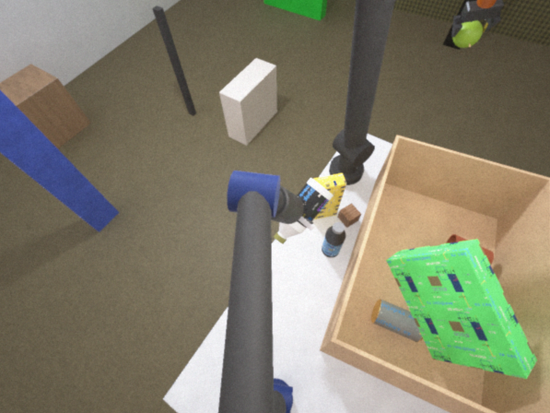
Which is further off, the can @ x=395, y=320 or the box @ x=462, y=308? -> the can
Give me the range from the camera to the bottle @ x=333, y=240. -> 32.4 inches
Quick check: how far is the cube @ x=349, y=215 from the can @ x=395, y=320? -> 12.7 inches
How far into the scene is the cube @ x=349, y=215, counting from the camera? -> 37.0 inches
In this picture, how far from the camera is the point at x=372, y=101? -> 29.9 inches
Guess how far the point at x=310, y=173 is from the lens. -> 88.3 inches
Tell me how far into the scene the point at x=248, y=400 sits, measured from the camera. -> 9.9 inches
